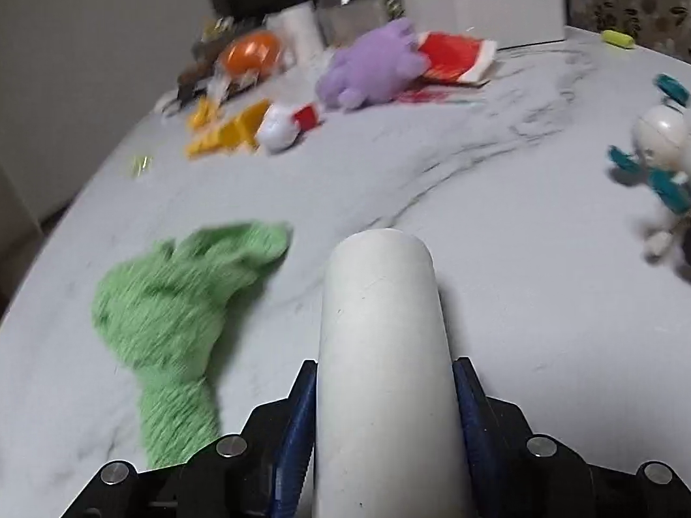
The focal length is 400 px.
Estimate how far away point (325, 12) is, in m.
0.573
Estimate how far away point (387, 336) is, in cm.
10.4
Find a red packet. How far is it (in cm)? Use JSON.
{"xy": [451, 55], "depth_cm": 34.1}
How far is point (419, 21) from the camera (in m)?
0.517
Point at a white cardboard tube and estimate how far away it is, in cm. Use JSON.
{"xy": [383, 388], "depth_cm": 9.2}
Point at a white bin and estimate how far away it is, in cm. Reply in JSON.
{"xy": [484, 6], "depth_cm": 38.2}
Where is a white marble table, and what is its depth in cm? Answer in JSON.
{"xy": [517, 258], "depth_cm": 16.5}
